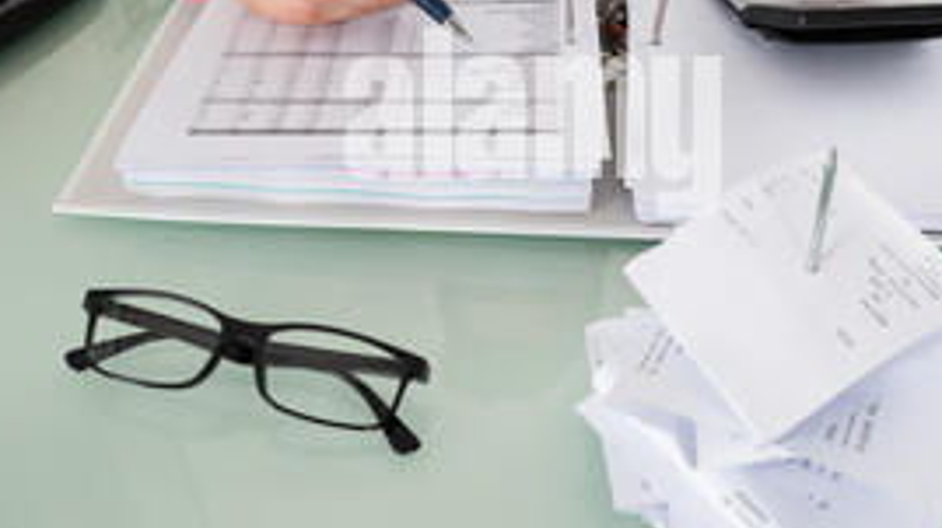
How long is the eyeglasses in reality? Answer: 132mm.
